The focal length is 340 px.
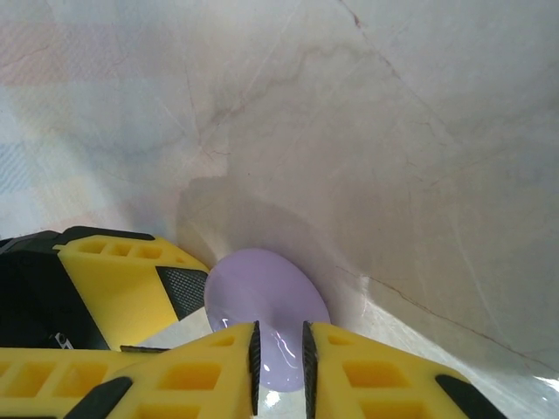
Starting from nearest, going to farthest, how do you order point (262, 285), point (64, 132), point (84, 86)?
point (262, 285)
point (84, 86)
point (64, 132)

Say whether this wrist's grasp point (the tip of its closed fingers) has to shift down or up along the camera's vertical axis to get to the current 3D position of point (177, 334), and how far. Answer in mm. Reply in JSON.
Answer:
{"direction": "down", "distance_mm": 37}

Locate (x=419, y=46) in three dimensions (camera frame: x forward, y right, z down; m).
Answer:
(0.069, 0.029, -0.033)

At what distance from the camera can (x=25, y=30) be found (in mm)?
198

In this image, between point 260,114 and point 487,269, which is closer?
point 487,269

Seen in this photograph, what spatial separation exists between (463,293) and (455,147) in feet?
0.113

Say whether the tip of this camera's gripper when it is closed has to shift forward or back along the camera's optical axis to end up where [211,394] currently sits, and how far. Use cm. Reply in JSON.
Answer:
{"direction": "back", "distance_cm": 3.5}

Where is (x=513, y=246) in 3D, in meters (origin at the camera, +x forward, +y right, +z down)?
(0.070, 0.049, 0.007)

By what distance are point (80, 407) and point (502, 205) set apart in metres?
0.084

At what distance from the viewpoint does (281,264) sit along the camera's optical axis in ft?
0.359

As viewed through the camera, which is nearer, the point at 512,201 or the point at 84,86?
the point at 512,201

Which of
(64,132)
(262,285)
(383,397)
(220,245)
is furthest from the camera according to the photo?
(64,132)

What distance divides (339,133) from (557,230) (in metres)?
0.049

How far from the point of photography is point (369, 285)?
0.318ft

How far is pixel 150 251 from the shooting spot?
0.489ft

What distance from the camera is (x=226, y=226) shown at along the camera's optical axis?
0.433 ft

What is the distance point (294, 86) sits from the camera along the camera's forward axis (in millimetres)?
91

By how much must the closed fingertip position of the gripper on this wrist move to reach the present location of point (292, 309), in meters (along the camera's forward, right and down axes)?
(0.011, 0.004, -0.005)

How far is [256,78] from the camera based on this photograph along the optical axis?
99mm

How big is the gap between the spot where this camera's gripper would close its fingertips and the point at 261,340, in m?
0.018

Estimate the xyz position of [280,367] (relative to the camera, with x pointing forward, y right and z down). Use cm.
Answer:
(10.8, 0.2, 5.0)

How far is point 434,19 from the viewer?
2.58 inches

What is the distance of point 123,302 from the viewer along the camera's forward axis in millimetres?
141

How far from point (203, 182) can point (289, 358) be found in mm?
70

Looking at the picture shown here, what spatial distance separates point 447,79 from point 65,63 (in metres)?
0.188

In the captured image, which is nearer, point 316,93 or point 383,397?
point 383,397

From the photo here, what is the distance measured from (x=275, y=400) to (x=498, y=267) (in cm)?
11.6
